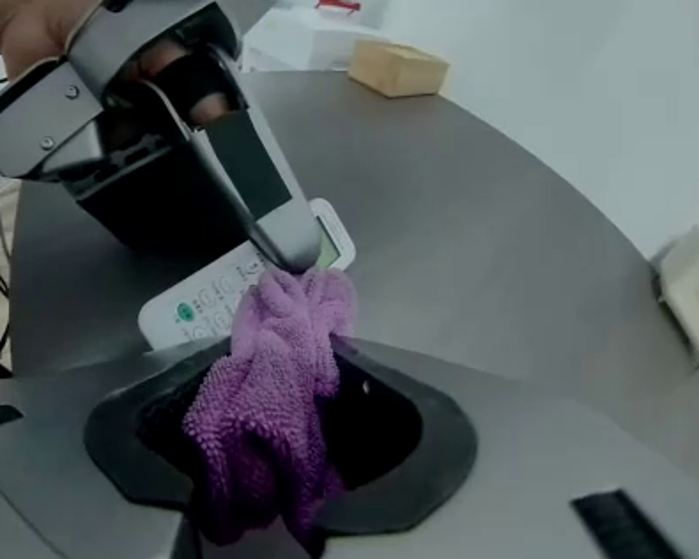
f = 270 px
(1) Can you tell if the remote at (202, 299) is closer to the camera than pixel (193, 13)?
A) No B) Yes
Solution: A) No
(2) Estimate depth: pixel (45, 237).
A) 20.7 cm B) 10.7 cm C) 5.6 cm
Solution: B) 10.7 cm
(3) how much behind pixel (167, 338) is pixel (393, 310)
A) 7.7 cm B) 13.9 cm
Solution: A) 7.7 cm
(4) Which has the larger distance to the camera, pixel (133, 27) or pixel (289, 211)?
A) pixel (289, 211) B) pixel (133, 27)
Solution: A) pixel (289, 211)
(5) What distance separates the remote at (202, 299) from pixel (167, 338)? I need it in cm.
Solution: 2.4 cm
(6) depth of pixel (34, 237)
A) 38.0 cm B) 19.8 cm C) 10.3 cm
Solution: C) 10.3 cm
